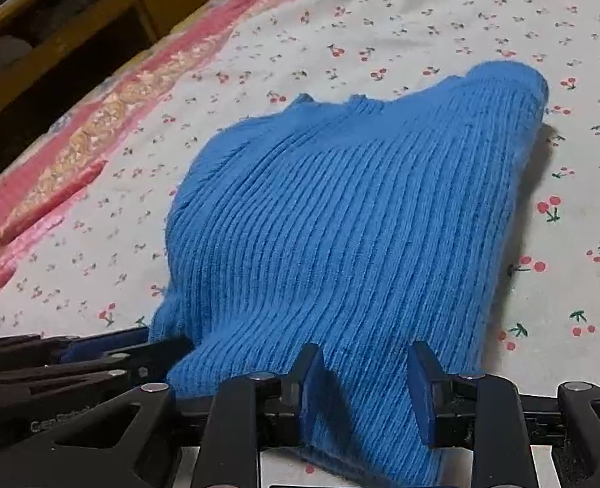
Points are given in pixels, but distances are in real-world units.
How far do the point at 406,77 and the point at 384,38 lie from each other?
8.4cm

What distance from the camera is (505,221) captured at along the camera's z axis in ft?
0.651

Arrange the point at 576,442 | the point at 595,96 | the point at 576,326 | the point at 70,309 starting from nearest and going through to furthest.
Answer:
the point at 576,442 < the point at 576,326 < the point at 595,96 < the point at 70,309

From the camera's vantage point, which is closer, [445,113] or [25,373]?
[25,373]

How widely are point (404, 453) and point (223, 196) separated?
156 millimetres

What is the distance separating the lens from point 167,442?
0.081 metres

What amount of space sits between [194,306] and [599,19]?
43.7cm

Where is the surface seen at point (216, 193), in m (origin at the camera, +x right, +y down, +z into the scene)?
(-0.045, -0.027, 0.257)

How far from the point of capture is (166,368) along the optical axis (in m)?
0.208

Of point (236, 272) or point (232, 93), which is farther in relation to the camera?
point (232, 93)

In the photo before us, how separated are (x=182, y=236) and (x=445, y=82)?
0.625 ft

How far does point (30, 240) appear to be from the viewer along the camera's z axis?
0.473 metres

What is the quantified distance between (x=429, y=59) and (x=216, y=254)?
27.3cm

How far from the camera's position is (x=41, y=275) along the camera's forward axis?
402 mm

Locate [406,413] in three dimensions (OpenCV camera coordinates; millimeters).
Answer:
(37, 61, 165)

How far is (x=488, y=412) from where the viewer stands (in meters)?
0.077

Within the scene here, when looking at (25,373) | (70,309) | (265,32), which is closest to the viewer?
(25,373)

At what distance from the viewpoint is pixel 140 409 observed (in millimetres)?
81

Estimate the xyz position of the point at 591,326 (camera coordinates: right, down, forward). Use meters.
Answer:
(0.128, 0.038, 0.187)

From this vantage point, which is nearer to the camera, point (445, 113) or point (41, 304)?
point (445, 113)

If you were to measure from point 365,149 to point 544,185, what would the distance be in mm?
106

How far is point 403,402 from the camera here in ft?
0.547

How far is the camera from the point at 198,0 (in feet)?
4.431
